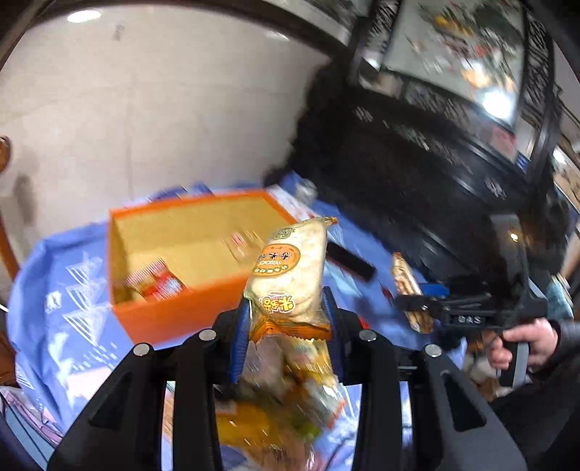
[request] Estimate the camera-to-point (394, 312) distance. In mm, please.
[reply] About 453 mm
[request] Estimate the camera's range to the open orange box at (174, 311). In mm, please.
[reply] About 246 mm
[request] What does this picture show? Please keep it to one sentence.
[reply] Black gripper fingers hold a yellow and orange packet above a pile of other packets, with an orange box behind them and another gripper held by a hand on the right.
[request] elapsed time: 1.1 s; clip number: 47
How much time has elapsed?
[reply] 1.1 s
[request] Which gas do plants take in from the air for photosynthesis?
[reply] Carbon dioxide
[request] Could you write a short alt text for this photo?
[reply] A gripper holds a shiny packet near an open orange box on a blue and white patterned cloth.
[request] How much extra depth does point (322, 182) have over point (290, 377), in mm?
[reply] About 467 mm
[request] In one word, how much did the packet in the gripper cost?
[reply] Unknown
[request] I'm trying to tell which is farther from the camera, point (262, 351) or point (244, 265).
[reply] Point (244, 265)
